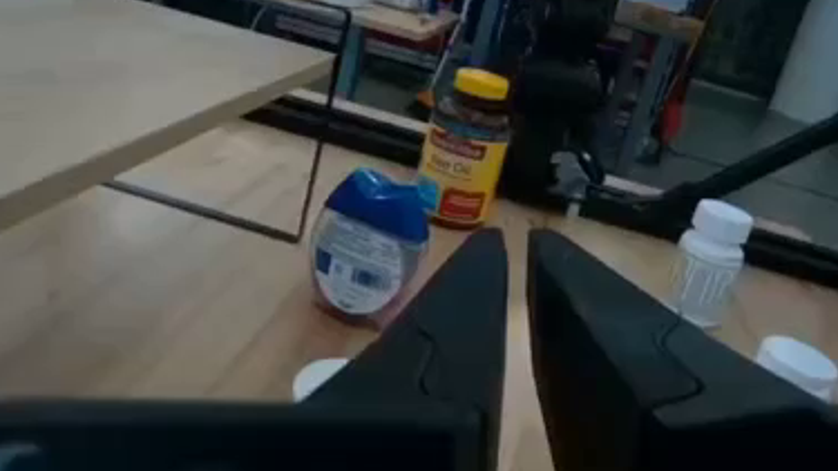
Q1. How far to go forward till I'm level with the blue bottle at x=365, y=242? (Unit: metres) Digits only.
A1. 0.293

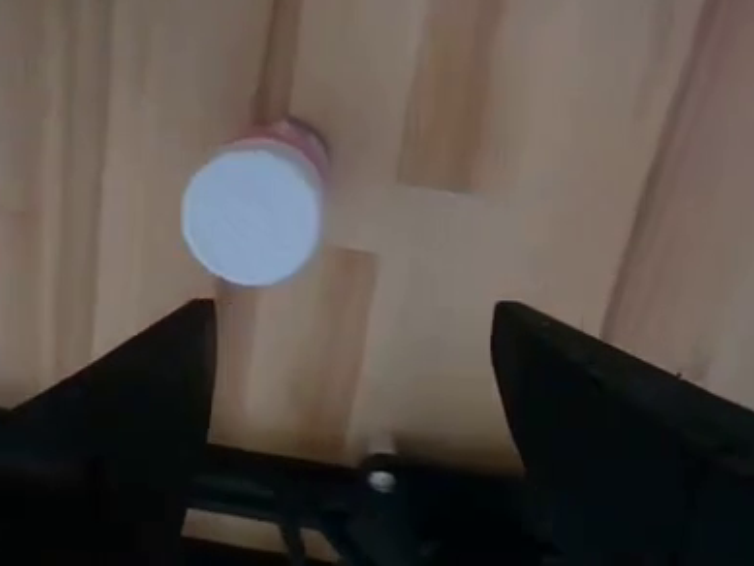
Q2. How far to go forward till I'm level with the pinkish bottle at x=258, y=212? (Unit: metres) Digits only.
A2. 0.059

